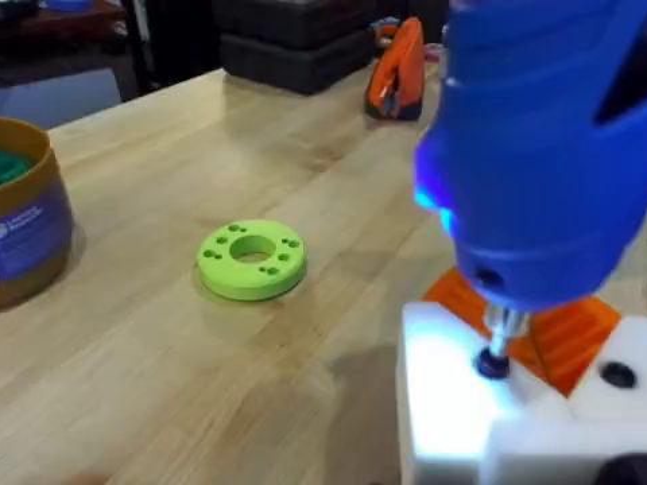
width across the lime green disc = 3.3 inches
